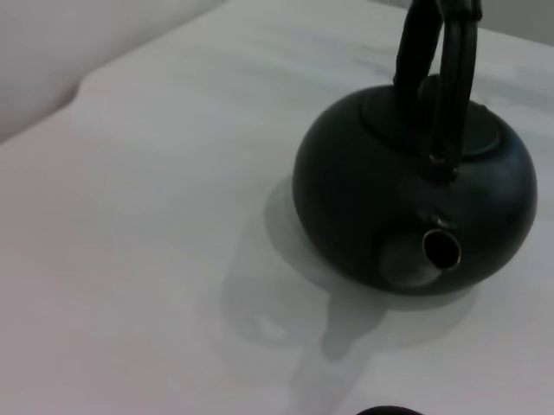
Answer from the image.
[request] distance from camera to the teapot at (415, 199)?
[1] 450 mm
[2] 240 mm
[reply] 2
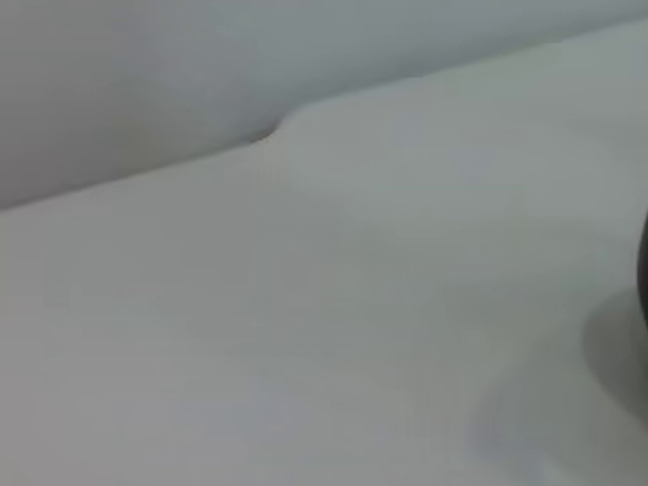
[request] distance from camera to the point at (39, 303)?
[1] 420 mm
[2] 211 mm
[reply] 1
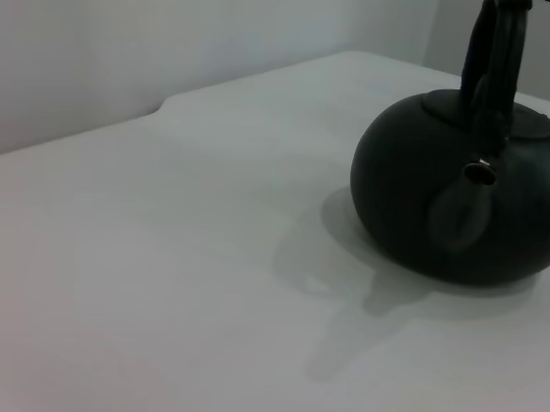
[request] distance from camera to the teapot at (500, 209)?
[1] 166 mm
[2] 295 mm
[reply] 2
